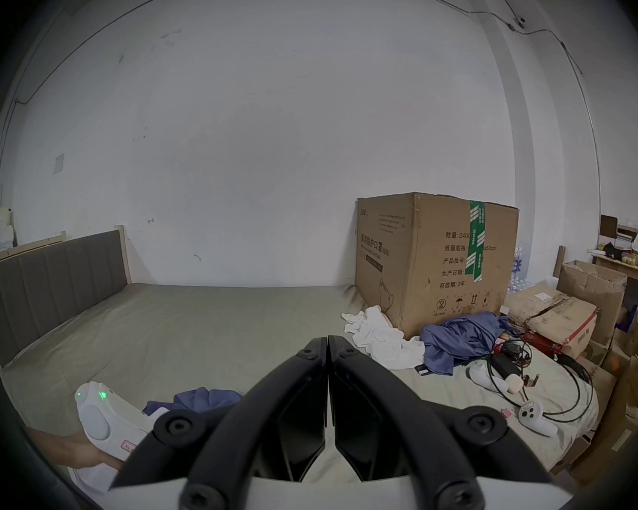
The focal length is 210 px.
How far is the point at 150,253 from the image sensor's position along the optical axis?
3.529 ft

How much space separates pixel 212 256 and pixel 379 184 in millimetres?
1032

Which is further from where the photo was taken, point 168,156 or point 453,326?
point 168,156

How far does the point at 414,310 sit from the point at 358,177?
2.562 ft

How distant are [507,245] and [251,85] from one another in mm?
1497

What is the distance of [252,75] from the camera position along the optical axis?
908mm

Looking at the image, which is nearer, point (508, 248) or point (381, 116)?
point (508, 248)

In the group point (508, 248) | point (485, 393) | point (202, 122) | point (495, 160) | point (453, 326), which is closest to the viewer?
point (485, 393)

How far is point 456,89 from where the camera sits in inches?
38.97

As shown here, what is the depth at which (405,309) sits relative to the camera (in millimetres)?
615

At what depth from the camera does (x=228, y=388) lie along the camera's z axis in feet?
1.454

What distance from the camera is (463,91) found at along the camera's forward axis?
993mm

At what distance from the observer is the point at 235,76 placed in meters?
0.898

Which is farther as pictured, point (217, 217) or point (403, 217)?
point (217, 217)

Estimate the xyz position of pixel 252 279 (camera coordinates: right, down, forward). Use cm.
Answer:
(-38.1, 14.2, 117.0)

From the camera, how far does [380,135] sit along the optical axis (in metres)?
1.054

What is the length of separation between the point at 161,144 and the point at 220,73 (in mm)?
557

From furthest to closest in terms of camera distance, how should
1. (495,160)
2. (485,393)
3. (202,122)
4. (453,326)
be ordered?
1. (495,160)
2. (202,122)
3. (453,326)
4. (485,393)

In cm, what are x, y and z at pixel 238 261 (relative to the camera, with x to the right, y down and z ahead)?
(-44.8, 3.7, 114.1)

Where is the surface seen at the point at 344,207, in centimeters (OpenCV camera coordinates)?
(13.6, -25.8, 113.4)

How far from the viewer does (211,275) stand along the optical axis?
3.746 feet

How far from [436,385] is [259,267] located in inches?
39.40

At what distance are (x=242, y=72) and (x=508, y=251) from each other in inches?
64.34
